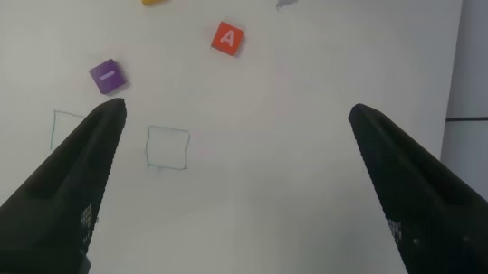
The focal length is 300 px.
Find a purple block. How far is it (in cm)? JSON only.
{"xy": [106, 74], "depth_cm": 33.4}
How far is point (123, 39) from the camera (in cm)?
35.1
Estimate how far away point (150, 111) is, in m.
0.356
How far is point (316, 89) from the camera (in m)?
0.376
